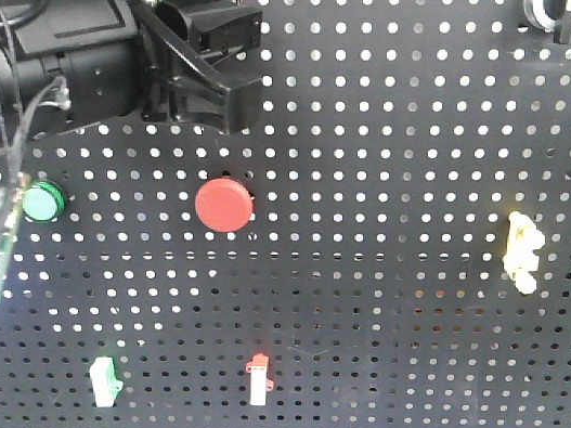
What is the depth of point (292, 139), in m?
0.36
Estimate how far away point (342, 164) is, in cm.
36.7
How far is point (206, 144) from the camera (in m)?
0.36
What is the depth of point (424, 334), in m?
0.42
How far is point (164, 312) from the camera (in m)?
0.42
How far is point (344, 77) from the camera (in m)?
0.34
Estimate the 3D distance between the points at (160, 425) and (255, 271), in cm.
17.7
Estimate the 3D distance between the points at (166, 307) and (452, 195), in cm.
23.3
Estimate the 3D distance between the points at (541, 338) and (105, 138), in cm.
36.1
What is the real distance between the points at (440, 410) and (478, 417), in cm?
3.4
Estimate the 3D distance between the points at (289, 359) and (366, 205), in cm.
14.7
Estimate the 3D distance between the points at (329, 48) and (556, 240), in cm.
21.3
